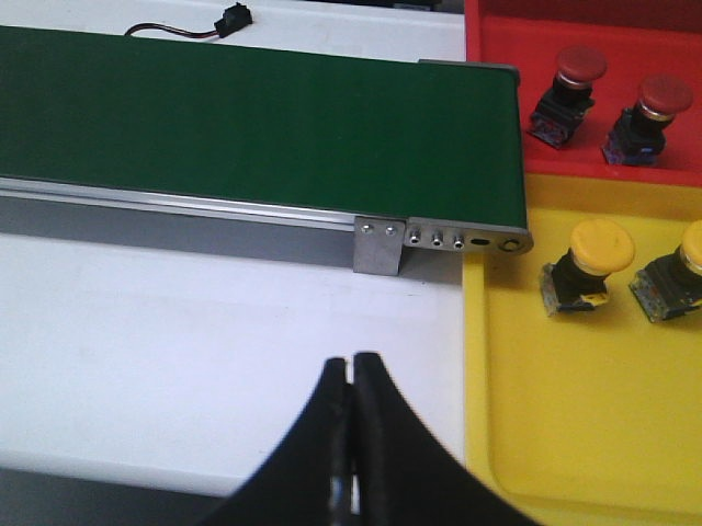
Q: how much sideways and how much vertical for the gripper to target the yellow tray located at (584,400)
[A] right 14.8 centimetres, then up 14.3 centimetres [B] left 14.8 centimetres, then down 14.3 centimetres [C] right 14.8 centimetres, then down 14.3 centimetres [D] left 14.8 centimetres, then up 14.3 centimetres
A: C
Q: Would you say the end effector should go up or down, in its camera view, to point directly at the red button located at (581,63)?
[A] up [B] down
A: A
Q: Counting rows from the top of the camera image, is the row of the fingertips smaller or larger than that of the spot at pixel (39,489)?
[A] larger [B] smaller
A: B
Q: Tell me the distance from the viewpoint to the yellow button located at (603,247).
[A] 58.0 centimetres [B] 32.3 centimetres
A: B
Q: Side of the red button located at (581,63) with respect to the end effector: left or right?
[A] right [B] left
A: A
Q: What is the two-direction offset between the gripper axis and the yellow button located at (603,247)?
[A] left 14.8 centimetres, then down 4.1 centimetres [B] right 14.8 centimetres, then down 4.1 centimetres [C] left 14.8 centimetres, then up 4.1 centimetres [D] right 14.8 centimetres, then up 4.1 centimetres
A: B
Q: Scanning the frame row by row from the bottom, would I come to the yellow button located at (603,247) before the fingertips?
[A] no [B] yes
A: A
